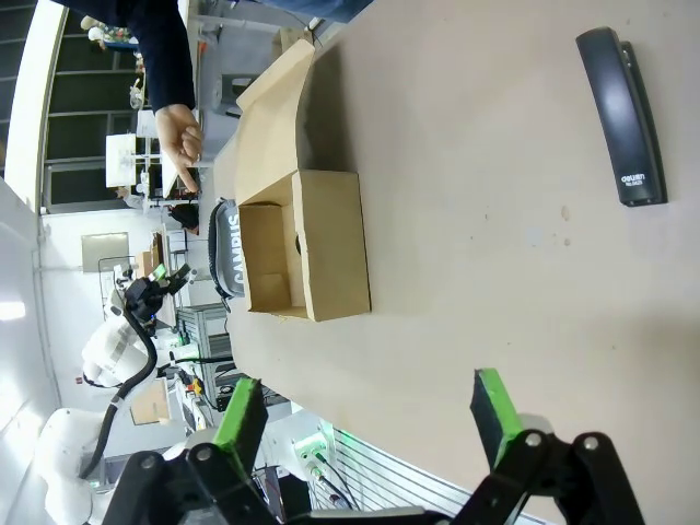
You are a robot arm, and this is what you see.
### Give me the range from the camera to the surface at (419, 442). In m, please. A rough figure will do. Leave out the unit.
0.44

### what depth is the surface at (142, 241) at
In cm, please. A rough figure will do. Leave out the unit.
532

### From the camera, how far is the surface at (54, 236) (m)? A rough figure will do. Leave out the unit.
4.52

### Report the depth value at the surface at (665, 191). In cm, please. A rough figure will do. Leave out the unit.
20

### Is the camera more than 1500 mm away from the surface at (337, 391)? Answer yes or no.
No.

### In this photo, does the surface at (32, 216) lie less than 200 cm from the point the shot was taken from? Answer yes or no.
No.

